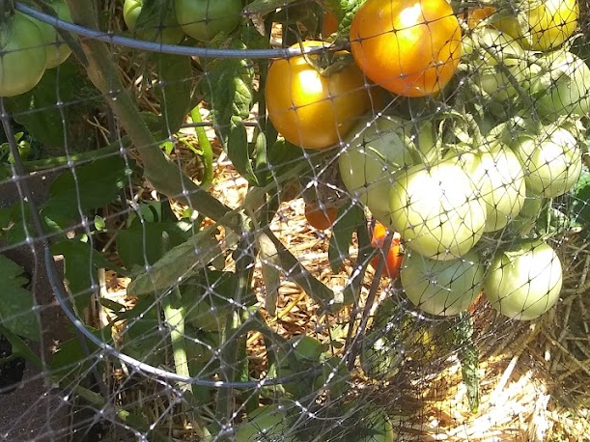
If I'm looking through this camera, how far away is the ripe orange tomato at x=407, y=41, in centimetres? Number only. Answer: 82.1
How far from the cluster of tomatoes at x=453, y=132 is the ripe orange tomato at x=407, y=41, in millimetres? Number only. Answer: 83
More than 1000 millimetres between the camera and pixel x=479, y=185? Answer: no
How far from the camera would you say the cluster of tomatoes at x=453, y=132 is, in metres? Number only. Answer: 0.875
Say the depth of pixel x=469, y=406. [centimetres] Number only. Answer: 129.6
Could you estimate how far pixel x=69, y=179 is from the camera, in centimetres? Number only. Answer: 106.3
